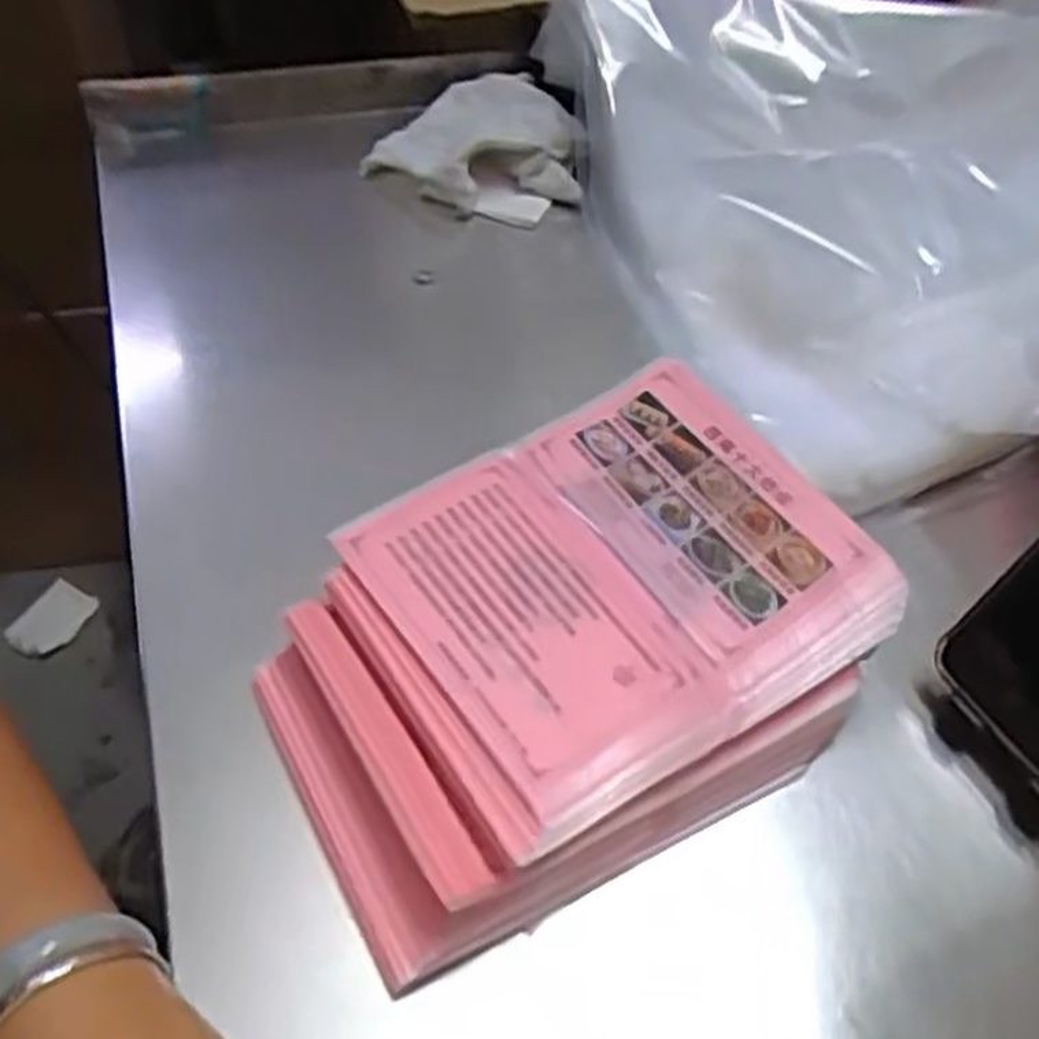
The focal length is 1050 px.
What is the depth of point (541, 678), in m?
0.348
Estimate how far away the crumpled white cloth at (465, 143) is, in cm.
58.4
